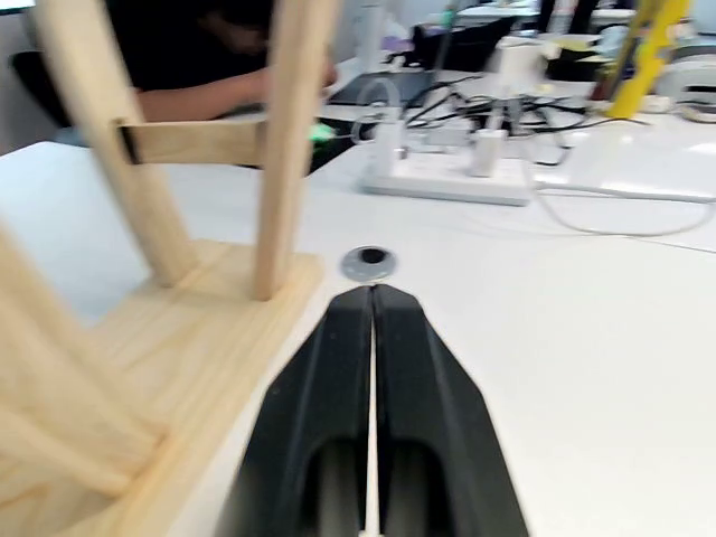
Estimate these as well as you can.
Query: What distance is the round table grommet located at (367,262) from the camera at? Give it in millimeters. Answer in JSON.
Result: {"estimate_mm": 337}
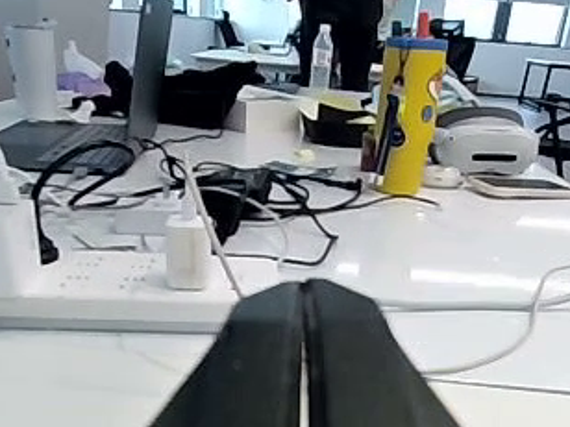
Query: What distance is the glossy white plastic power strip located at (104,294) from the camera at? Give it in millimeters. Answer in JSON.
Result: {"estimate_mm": 391}
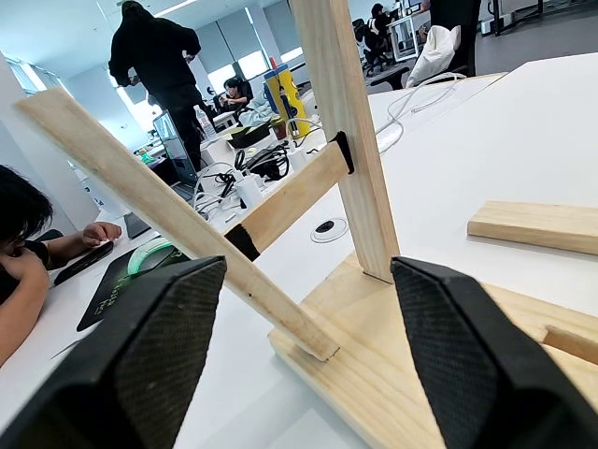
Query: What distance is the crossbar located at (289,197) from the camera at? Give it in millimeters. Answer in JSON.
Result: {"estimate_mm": 184}
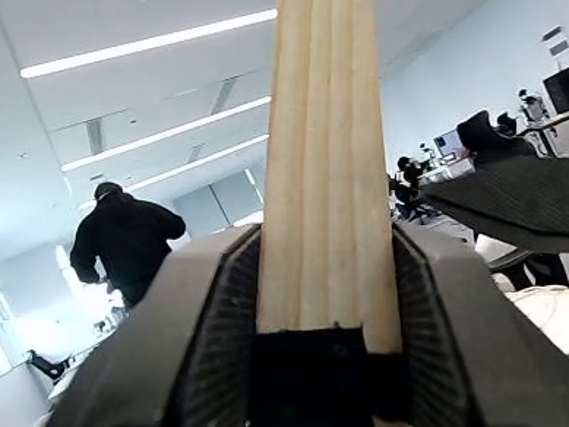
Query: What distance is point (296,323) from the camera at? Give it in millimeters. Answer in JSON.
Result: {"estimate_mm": 87}
